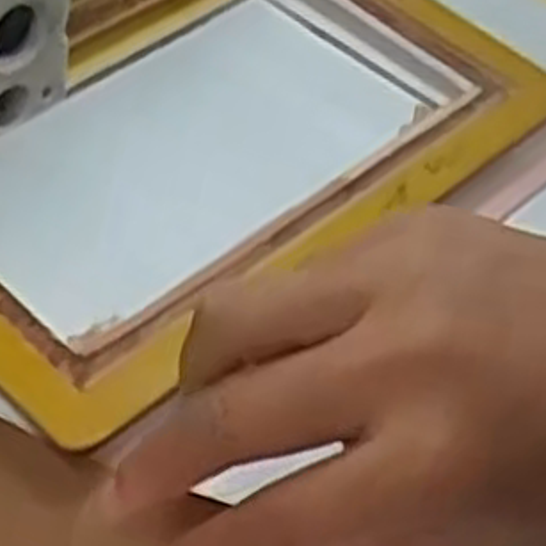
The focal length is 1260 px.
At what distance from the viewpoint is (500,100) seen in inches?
17.72

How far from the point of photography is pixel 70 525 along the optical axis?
0.34 meters

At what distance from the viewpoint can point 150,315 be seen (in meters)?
0.37

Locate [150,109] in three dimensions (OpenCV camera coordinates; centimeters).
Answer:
(-4.5, -6.0, 46.4)

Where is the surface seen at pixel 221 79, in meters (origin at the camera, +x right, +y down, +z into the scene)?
(-0.019, -0.073, 0.475)

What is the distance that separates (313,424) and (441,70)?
0.22m

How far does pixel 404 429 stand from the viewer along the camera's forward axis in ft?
0.87

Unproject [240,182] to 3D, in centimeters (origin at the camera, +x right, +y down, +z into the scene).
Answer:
(-1.2, -3.4, 46.8)

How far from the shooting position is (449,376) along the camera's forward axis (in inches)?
10.38

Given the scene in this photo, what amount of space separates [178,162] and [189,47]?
0.05m

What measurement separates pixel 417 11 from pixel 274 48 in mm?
56

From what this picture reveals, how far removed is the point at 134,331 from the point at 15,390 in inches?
1.55

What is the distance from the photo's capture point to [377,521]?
270 millimetres

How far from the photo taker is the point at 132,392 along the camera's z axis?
348mm

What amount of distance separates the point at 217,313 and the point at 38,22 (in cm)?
9.1

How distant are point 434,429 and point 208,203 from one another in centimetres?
21.8

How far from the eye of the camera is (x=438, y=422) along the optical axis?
26.3 centimetres

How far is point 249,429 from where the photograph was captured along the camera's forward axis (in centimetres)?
27.7
